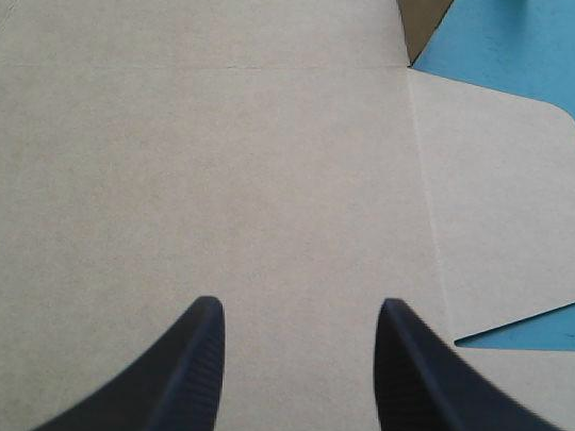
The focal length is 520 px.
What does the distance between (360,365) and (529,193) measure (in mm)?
138

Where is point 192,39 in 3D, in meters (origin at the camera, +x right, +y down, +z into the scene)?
(-0.064, -0.118, 0.352)

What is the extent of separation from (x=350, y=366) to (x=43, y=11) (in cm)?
31.4

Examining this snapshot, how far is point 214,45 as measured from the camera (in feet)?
1.149

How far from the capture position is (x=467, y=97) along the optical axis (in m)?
0.329

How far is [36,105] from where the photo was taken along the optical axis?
0.318 metres

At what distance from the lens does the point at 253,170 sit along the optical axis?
0.295 metres

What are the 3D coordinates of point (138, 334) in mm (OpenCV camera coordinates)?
(-68, 55, 245)

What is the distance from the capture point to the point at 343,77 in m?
0.337

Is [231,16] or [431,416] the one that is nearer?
[431,416]

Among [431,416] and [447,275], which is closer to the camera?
[431,416]

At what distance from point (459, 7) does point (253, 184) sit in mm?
212

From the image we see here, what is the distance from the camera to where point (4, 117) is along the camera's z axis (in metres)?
0.313

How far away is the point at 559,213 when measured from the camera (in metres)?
0.284

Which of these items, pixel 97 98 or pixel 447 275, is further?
pixel 97 98

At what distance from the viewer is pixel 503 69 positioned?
13.49 inches

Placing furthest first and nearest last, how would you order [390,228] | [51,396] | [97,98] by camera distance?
[97,98]
[390,228]
[51,396]

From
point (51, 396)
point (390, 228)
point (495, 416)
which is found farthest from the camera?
point (390, 228)

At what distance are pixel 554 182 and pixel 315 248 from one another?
0.465ft

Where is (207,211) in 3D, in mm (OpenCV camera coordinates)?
(-43, -2, 281)

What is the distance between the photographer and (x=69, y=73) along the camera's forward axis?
333 mm

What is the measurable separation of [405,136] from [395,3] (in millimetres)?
126
